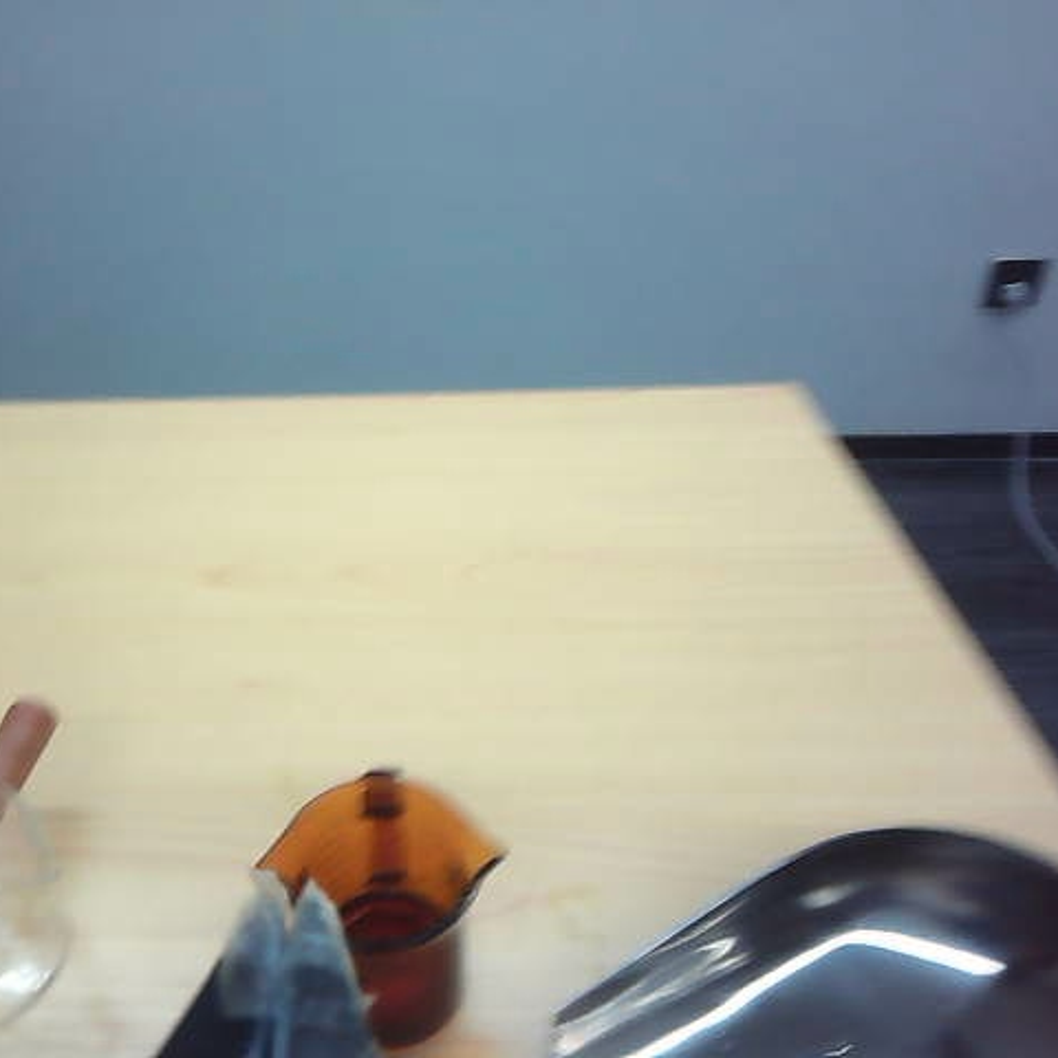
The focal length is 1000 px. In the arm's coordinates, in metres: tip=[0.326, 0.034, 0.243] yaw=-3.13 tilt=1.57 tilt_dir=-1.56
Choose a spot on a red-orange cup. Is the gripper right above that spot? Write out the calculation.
Red-orange cup: at (384, 893)
Spot straight below the gripper: below the picture
Offset right in the picture ≈ -0.004 m
Offset up in the picture ≈ 0.158 m
Picture right, in the arm's axes = (cos(yaw), sin(yaw)) = (cos(-3.13), sin(-3.13)) = (-1.000, -0.012)
Picture up, in the arm's axes = (-sin(yaw), cos(yaw)) = (0.012, -1.000)
Move = offset right · picture right + offset up · picture up = -0.004 · (-1.000, -0.012) + 0.158 · (0.012, -1.000) = (0.006, -0.158) m
Goal = tip + move = (0.326, 0.034) + (0.006, -0.158) = (0.332, -0.124) m
Distance to move = √(0.006² + (-0.158)²) = 0.158 m
Lined up (within 0.02 m)? 0.158 ≥ 0.02, so no
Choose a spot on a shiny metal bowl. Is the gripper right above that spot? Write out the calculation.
Shiny metal bowl: at (836, 951)
Spot straight below the gripper: below the picture
Offset right in the picture ≈ 0.127 m
Offset up in the picture ≈ 0.125 m
Picture right, in the arm's axes = (cos(yaw), sin(yaw)) = (cos(-3.13), sin(-3.13)) = (-1.000, -0.012)
Picture up, in the arm's axes = (-sin(yaw), cos(yaw)) = (0.012, -1.000)
Move = offset right · picture right + offset up · picture up = 0.127 · (-1.000, -0.012) + 0.125 · (0.012, -1.000) = (-0.126, -0.127) m
Goal = tip + move = (0.326, 0.034) + (-0.126, -0.127) = (0.200, -0.093) m
Distance to move = √((-0.126)² + (-0.127)²) = 0.179 m
Lined up (within 0.02 m)? 0.179 ≥ 0.02, so no
